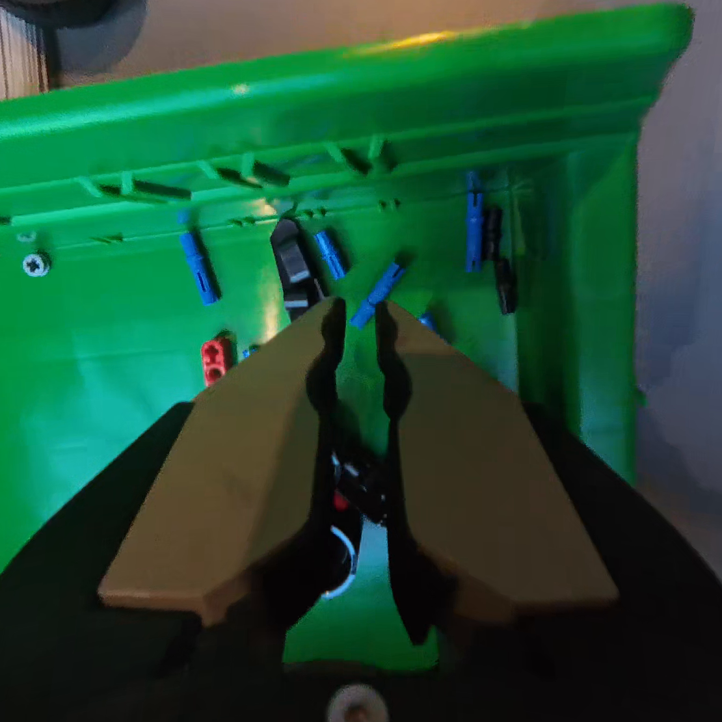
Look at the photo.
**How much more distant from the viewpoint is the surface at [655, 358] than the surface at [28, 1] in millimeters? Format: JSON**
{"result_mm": 33}

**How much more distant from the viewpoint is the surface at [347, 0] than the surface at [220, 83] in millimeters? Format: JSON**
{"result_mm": 86}

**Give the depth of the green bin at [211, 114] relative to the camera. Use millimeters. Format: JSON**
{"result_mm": 70}

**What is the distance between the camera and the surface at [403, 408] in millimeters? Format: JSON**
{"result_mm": 101}

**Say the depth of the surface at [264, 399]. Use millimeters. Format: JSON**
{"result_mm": 96}

